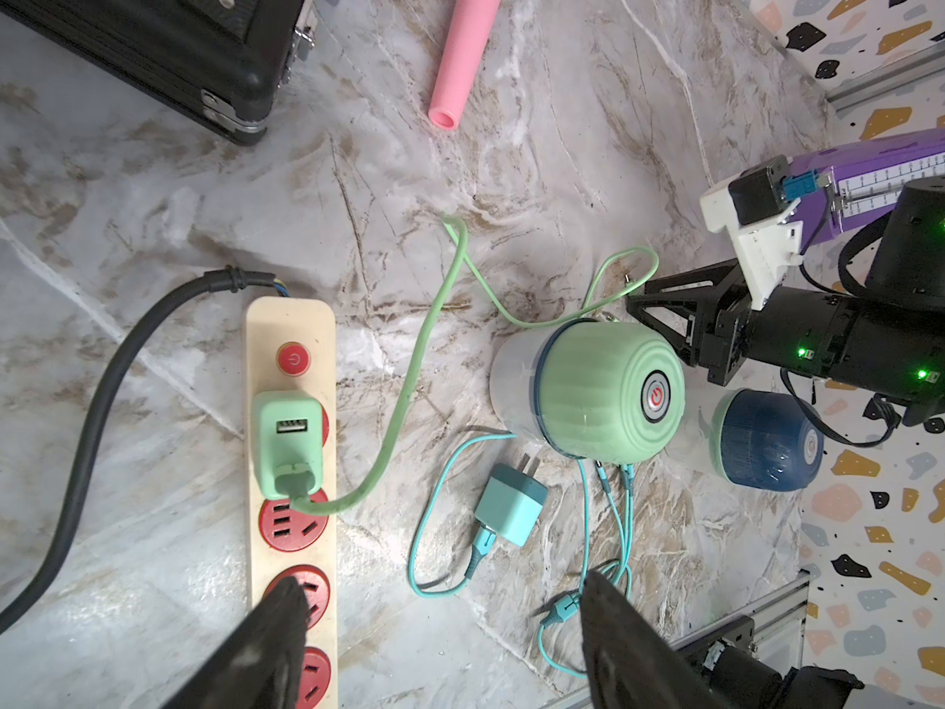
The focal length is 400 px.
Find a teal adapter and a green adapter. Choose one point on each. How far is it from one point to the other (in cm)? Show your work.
Teal adapter: pixel (511, 506), depth: about 28.7 cm
Green adapter: pixel (286, 419), depth: about 17.2 cm
Difference across the image: about 13.7 cm
Depth difference = 28.7 - 17.2 = 11.5 cm
Total distance = sqrt(difference across the image^2 + depth difference^2) = sqrt(13.7^2 + 11.5^2) = 17.9 cm
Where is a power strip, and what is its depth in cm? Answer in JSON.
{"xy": [290, 326], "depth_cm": 21.6}
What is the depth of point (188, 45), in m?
0.161
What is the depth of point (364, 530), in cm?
27.1
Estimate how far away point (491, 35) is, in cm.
30.6
